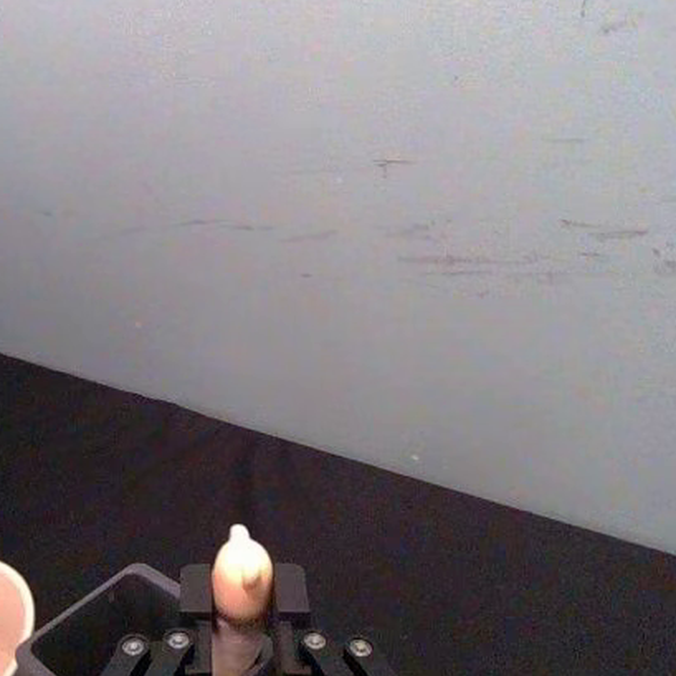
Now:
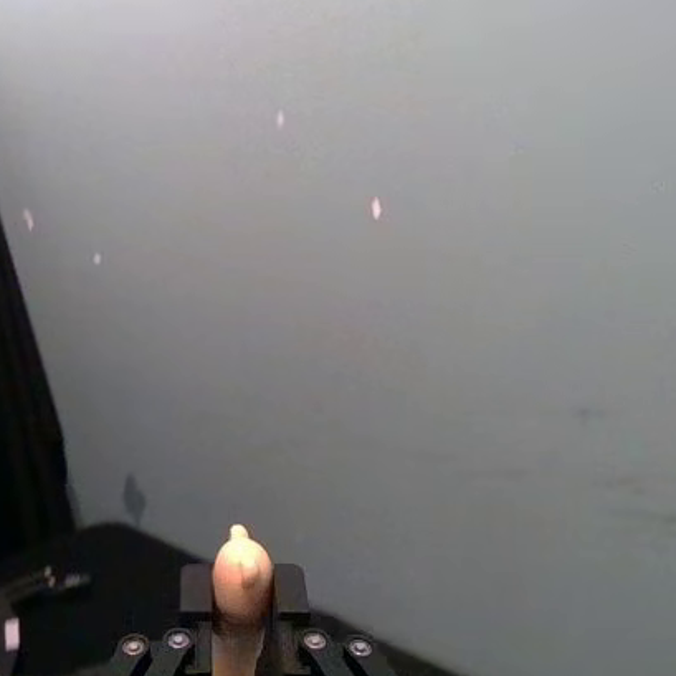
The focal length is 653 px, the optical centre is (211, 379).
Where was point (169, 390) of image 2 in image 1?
[4, 189]
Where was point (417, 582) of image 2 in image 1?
[242, 356]
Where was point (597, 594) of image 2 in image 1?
[389, 340]
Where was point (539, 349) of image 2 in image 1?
[350, 100]
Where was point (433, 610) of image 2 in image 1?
[256, 380]
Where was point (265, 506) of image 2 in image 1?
[104, 301]
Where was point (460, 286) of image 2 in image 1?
[281, 38]
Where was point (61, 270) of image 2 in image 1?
out of view
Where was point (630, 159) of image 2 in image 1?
out of view
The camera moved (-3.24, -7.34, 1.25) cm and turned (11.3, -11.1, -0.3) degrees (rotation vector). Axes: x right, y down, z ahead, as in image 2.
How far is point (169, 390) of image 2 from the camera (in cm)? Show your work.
Same point in image 1: (4, 189)
Lens distortion: small
With the camera's turn undone = (4, 189) rotated by (-11.3, 11.1, 0.3) degrees = (142, 327)
Shift in y = 327 - 390 = -63 px
Pixels from centre = 327 - 379 = -52 px
Depth = (focal length * move down - pixels from centre * move ahead) / shift = (653 * (-7.34) - (-52) * 1.25) / (-63) = (-4793.02 - (-65)) / (-63) = -4728.02 / (-63) = 75.0 cm
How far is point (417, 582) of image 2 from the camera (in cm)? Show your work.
Same point in image 1: (242, 356)
Lens distortion: small
With the camera's turn undone = (242, 356) rotated by (-11.3, 11.1, 0.3) degrees = (373, 488)
Shift in y = 488 - 582 = -94 px
Pixels from centre = 488 - 379 = 109 px
Depth = (focal length * move down - pixels from centre * move ahead) / shift = (653 * (-7.34) - 109 * 1.25) / (-94) = (-4793.02 - 136.25) / (-94) = -4929.27 / (-94) = 52.4 cm
